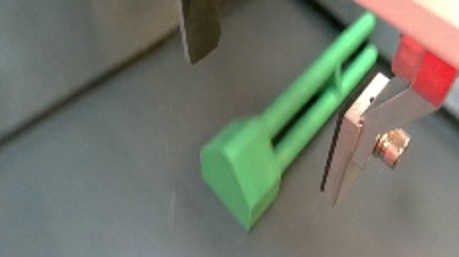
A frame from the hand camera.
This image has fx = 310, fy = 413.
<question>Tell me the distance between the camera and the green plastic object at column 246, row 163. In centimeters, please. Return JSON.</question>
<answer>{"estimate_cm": 15.8}</answer>
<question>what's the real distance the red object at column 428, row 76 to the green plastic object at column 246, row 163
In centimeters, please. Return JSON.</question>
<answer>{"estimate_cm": 9.0}</answer>
